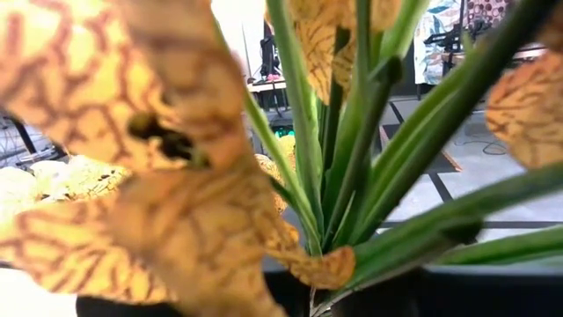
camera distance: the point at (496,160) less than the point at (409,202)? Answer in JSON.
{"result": false}
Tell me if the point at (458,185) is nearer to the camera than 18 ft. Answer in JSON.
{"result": true}
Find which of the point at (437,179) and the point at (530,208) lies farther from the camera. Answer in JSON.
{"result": "point at (437,179)"}
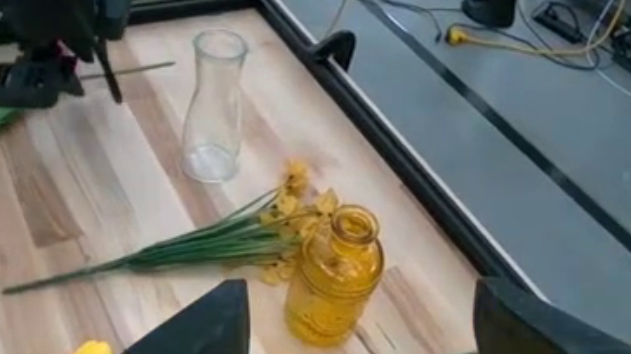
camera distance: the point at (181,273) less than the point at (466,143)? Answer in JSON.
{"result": true}
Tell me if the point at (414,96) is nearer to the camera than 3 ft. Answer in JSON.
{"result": false}
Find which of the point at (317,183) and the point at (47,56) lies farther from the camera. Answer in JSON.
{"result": "point at (317,183)"}
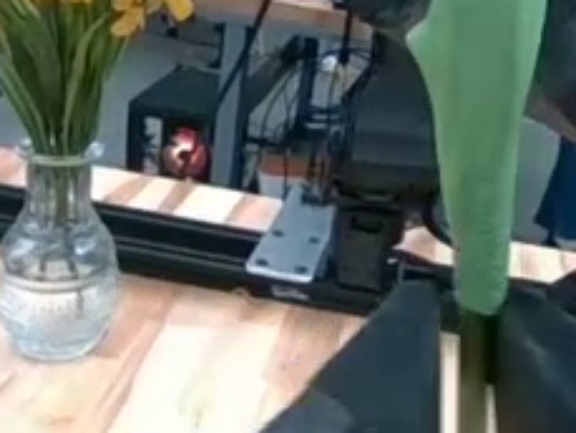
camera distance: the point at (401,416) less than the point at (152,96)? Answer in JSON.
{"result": true}
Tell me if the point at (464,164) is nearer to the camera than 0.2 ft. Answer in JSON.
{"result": false}
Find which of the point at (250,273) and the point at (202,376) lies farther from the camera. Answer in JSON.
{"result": "point at (250,273)"}
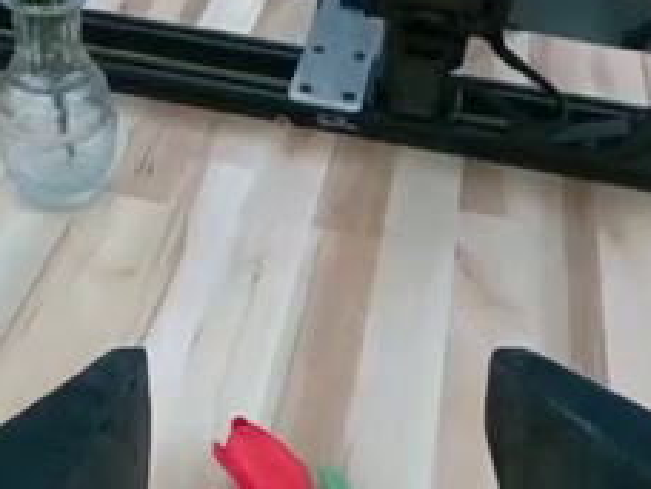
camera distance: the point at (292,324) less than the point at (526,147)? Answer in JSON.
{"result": true}
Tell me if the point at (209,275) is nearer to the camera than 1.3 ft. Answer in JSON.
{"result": false}
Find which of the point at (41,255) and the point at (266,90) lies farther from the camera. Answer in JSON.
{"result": "point at (266,90)"}
